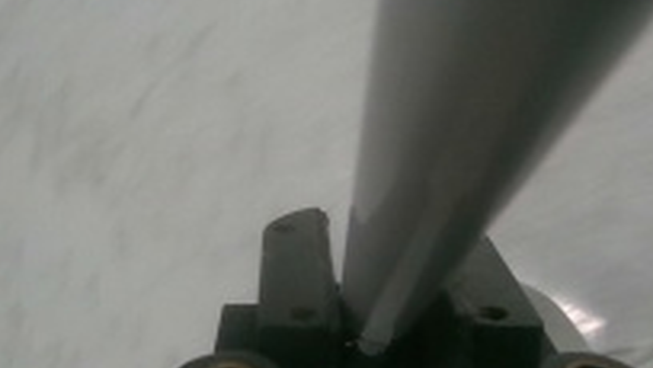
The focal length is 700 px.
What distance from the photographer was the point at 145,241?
16.1 cm

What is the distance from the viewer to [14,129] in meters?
0.202

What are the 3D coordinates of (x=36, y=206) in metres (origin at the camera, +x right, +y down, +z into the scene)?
(-0.078, 0.006, 0.185)

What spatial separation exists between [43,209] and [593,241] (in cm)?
13.8

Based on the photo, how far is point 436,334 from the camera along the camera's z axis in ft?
0.272

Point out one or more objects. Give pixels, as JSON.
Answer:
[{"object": "grey marker", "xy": [494, 72]}]

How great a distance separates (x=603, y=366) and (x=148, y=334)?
104mm

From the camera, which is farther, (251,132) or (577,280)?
(251,132)

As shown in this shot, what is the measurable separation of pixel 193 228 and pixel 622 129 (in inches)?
3.52

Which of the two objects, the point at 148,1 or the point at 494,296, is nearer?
the point at 494,296

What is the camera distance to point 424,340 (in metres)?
0.087

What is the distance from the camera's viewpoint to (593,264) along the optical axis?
111 mm

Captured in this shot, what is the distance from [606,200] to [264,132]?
7.3cm

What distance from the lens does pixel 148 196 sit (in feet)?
0.542

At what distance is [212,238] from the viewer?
0.151 meters

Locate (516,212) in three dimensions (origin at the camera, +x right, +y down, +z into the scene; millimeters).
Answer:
(33, 5, 120)

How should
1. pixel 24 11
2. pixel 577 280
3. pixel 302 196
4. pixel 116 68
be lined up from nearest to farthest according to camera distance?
pixel 577 280 < pixel 302 196 < pixel 116 68 < pixel 24 11

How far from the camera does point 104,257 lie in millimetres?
165
